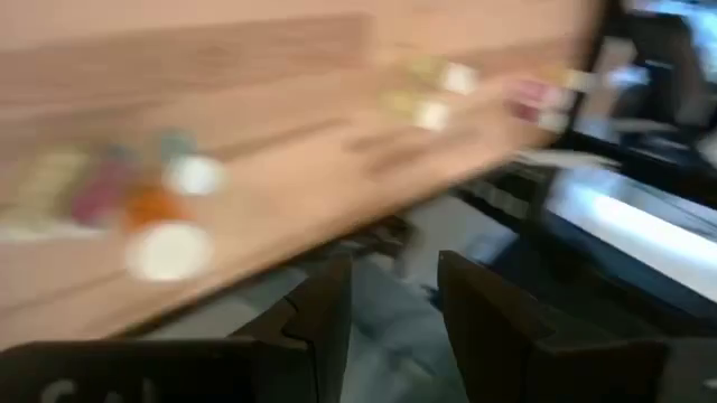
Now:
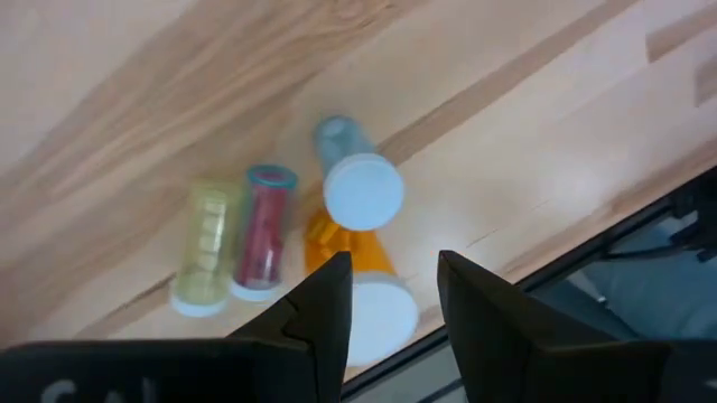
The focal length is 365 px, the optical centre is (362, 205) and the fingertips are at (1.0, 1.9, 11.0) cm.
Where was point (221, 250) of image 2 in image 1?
[56, 196]
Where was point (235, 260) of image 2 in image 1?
[66, 206]
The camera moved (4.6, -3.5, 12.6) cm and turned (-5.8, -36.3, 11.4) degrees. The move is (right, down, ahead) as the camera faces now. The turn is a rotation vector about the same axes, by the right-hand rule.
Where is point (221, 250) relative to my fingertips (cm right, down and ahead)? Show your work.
In image 1: (56, 196)
Lens distortion: small
With the camera's turn undone = (56, 196) rotated by (5.8, 36.3, -11.4) degrees = (337, 191)
Parallax in x = 337 - 221 = 116 px
Pixels from centre = 337 - 362 = -25 px
Depth = (focal length · move right - pixels from centre · move ahead) / parallax = (365 · 4.6 - (-25) · 12.6) / 116 = (1679 - (-315)) / 116 = 1994 / 116 = 17.2 cm
Right of the camera = (x - centre x) · depth / focal length = (221 - 362) · 17.2 / 365 = -6.6 cm
Down from the camera = (y - centre y) · depth / focal length = (250 - 205) · 17.2 / 365 = 2.1 cm
Offset = (right, down, depth) - fingertips = (-6.6, 2.1, 17.2) - (1.0, 1.9, 11.0) = (-7.6, 0.2, 6.2) cm
Is that point where the fingertips would close? no
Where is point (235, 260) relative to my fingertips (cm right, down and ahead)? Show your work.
In image 1: (66, 206)
Lens distortion: small
With the camera's turn undone = (66, 206) rotated by (5.8, 36.3, -11.4) degrees = (345, 197)
Parallax in x = 345 - 235 = 110 px
Pixels from centre = 345 - 362 = -17 px
Depth = (focal length · move right - pixels from centre · move ahead) / parallax = (365 · 4.6 - (-17) · 12.6) / 110 = (1679 - (-214.2)) / 110 = 1893.2 / 110 = 17.2 cm
Right of the camera = (x - centre x) · depth / focal length = (235 - 362) · 17.2 / 365 = -6.0 cm
Down from the camera = (y - centre y) · depth / focal length = (260 - 205) · 17.2 / 365 = 2.6 cm
Offset = (right, down, depth) - fingertips = (-6.0, 2.6, 17.2) - (1.0, 1.9, 11.0) = (-7.0, 0.7, 6.2) cm
Is that point where the fingertips would close? no
